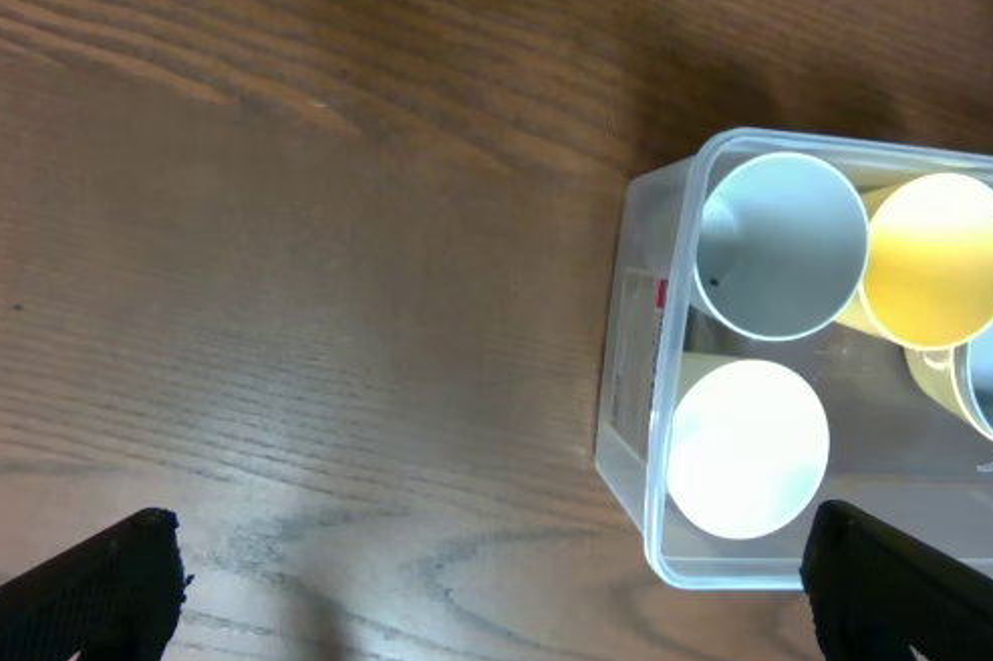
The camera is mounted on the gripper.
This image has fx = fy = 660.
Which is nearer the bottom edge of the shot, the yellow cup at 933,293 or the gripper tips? the gripper tips
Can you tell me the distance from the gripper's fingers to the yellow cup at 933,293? 29.9 cm
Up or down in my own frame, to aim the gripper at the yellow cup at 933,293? down
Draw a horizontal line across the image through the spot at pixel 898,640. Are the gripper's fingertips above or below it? above
